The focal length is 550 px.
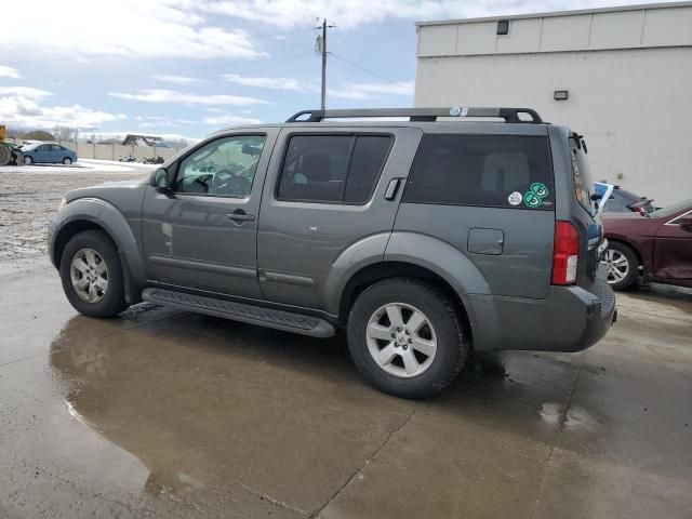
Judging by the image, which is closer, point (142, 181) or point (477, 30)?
point (142, 181)

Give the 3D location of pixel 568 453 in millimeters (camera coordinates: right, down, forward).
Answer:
(1287, 1125, 3162)

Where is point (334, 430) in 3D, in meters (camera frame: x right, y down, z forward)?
(-0.07, 1.04, 3.30)

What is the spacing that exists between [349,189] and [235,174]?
1.09 meters

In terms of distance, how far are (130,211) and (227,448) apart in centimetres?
262

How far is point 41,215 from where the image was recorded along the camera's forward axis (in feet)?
40.2

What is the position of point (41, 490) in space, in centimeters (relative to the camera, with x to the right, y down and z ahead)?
(-146, 111, 261)

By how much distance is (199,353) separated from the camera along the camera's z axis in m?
4.46

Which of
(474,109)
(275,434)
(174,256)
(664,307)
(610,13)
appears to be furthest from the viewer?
(610,13)

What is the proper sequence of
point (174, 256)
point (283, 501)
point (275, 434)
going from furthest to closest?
point (174, 256) → point (275, 434) → point (283, 501)

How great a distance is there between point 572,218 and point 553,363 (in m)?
1.80

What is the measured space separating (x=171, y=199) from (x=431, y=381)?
2658mm

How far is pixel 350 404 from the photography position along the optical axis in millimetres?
3662

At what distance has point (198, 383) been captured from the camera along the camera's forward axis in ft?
12.7

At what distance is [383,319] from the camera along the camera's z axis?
152 inches

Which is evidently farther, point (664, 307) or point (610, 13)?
point (610, 13)

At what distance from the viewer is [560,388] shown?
4.12 meters

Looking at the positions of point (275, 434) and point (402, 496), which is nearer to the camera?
point (402, 496)

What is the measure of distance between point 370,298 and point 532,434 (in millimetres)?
1340

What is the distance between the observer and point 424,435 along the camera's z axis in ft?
10.8

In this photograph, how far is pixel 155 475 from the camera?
278 centimetres

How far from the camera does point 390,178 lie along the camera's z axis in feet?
12.4

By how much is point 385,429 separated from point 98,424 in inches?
67.5
